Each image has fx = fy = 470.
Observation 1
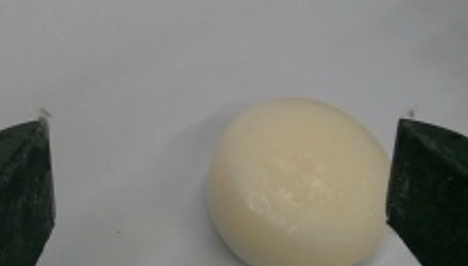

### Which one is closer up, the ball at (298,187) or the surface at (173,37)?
The ball at (298,187).

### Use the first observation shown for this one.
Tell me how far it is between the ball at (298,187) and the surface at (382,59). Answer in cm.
13.2 cm.

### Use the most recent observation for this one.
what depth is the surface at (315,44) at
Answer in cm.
26.1 cm.

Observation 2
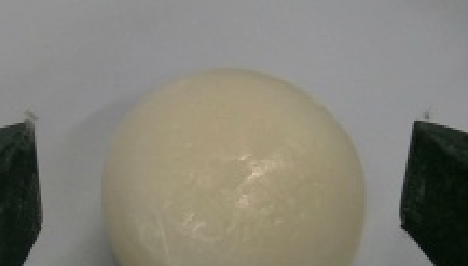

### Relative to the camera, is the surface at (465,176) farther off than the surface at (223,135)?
No.

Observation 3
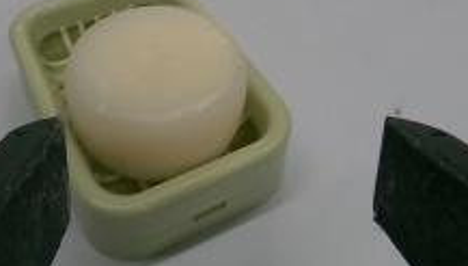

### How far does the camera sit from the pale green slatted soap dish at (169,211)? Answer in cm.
15.7 cm.

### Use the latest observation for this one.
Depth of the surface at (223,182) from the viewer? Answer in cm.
16.3 cm.

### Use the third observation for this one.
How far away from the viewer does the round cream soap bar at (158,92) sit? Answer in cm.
15.5 cm.

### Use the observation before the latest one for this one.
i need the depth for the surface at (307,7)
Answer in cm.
19.4 cm.

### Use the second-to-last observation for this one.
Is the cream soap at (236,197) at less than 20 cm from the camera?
Yes.

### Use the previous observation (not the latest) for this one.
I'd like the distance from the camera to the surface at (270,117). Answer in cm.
12.0 cm.

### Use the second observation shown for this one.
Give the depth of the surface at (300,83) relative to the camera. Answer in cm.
17.4 cm.

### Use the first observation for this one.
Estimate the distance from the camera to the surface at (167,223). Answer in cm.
18.1 cm.

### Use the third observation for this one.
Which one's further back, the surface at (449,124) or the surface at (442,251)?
The surface at (449,124).

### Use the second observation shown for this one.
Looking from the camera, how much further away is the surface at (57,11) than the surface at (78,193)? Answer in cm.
3.3 cm.

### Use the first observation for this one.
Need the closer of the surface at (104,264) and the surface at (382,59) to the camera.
The surface at (104,264).

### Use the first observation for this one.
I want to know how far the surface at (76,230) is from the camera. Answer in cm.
17.1 cm.

